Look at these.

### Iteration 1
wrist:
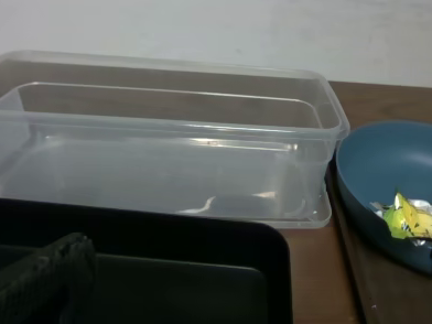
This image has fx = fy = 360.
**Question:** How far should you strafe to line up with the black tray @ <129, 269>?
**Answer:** Left: 101mm


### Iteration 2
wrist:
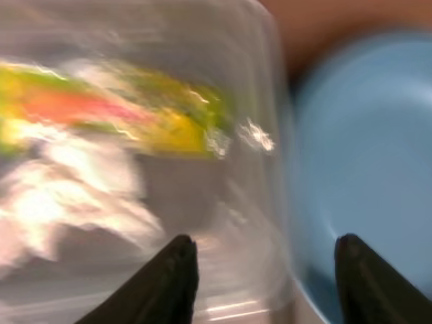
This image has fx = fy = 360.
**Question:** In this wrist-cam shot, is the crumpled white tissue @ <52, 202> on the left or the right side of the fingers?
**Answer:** Left

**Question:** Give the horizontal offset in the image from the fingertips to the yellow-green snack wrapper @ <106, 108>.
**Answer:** Left: 91mm


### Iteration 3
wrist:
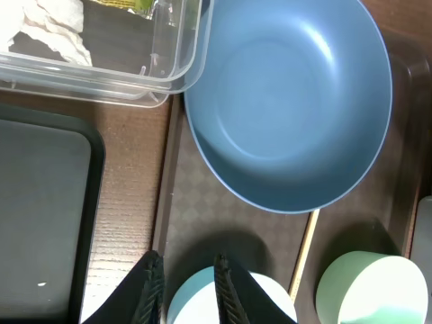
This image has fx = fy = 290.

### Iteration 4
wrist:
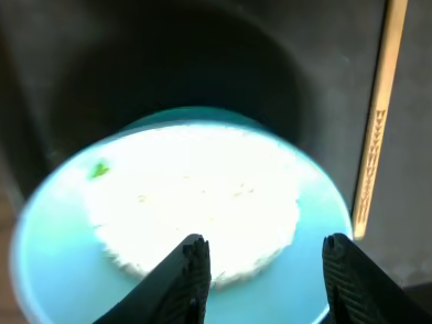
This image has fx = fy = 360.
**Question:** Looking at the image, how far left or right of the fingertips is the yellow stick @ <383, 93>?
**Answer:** Right: 56mm

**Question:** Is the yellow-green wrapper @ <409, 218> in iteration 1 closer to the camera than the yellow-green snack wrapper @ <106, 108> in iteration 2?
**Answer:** No

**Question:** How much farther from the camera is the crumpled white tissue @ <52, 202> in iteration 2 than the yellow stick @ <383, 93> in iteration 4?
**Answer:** 34mm

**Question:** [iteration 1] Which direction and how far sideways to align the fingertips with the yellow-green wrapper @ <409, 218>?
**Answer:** Right: 109mm

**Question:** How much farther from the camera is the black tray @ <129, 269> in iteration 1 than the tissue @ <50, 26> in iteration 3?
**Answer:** 62mm

